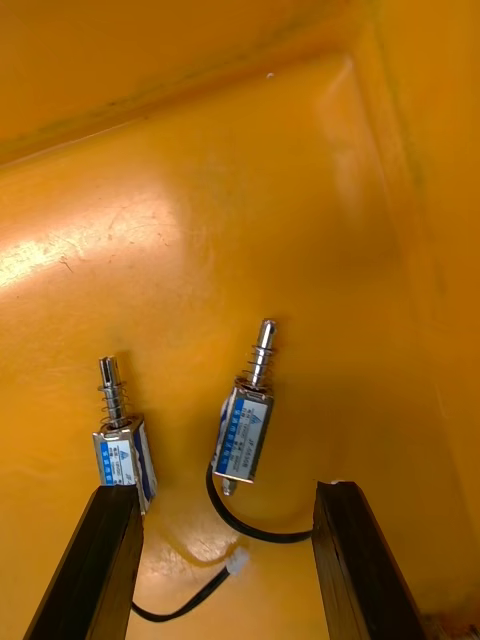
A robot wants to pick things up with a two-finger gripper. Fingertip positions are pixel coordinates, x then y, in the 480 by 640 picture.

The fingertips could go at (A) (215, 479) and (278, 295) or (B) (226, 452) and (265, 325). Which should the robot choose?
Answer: A

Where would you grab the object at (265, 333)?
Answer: [[198, 379], [301, 404]]

